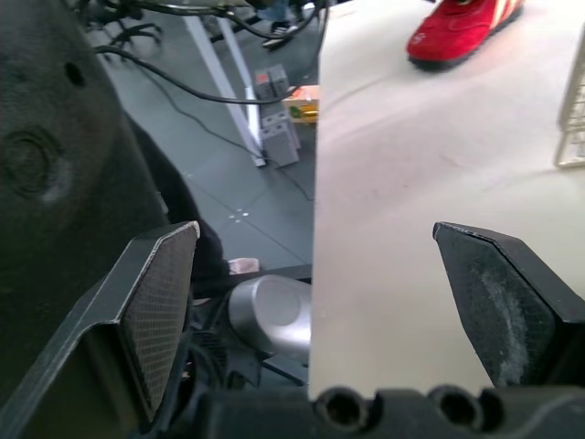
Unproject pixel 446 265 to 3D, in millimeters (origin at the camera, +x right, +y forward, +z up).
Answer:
(44, 100, -12)

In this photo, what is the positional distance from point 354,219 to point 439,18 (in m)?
0.253

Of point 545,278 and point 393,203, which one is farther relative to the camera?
point 393,203

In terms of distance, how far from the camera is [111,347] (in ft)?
0.198

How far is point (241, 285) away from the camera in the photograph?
430 millimetres

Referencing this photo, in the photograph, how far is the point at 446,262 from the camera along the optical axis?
100mm

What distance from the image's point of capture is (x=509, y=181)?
25.9 centimetres

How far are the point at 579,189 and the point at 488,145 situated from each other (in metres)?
0.072

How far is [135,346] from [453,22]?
419 mm

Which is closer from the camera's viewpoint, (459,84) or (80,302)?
(80,302)

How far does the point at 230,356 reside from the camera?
34.1 centimetres

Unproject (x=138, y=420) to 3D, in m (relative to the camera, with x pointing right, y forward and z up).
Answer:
(-0.029, 0.068, -0.038)

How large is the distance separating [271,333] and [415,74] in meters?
0.323

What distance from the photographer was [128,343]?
0.062 metres

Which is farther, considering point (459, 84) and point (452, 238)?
point (459, 84)

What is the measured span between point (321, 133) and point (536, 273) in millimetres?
325

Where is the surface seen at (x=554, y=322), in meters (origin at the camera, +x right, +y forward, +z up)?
(0.044, 0.059, -0.017)

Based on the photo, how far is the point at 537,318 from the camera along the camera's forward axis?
0.063m

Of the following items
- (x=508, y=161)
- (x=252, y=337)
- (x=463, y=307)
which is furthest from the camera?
(x=252, y=337)

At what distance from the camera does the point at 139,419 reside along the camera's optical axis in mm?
68

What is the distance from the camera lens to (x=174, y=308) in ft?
0.273

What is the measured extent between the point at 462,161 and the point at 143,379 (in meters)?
0.284

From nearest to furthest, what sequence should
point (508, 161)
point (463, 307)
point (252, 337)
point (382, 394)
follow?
point (382, 394) → point (463, 307) → point (508, 161) → point (252, 337)
